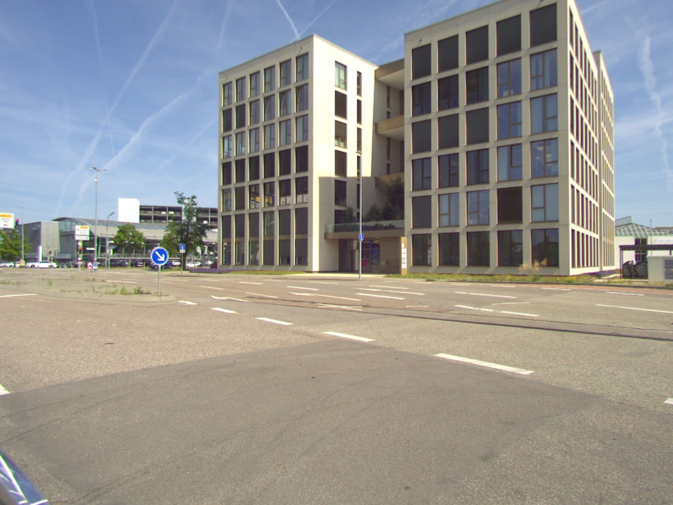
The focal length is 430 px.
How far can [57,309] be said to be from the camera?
14144 millimetres

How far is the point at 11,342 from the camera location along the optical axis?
8223 mm

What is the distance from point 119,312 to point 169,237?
55.0 m

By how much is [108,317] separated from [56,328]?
6.88 ft

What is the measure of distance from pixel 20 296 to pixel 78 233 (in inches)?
1700

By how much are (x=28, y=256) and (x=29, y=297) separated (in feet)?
229

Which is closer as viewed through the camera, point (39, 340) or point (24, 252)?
point (39, 340)

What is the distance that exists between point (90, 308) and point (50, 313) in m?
1.24

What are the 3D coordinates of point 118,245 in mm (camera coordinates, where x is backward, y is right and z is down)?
(-74321, -41392, -1176)

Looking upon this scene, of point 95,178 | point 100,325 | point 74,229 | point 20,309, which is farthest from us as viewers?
point 95,178

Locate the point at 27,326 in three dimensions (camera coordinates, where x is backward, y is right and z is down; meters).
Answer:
(-10.36, -8.01, 1.76)

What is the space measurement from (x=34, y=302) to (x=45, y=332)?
30.1 feet

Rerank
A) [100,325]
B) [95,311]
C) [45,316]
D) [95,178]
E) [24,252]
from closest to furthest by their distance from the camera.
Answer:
[100,325] → [45,316] → [95,311] → [95,178] → [24,252]

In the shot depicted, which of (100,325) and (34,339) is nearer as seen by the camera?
(34,339)

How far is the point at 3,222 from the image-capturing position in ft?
166

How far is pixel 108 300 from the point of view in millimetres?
15873

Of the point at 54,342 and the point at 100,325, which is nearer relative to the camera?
the point at 54,342

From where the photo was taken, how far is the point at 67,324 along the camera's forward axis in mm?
10551

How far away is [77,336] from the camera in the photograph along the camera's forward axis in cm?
905

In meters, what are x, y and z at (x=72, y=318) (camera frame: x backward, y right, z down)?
(-11.81, -7.86, 1.77)

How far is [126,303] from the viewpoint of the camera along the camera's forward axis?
15.5 m

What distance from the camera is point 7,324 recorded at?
427 inches

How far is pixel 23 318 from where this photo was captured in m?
11.9
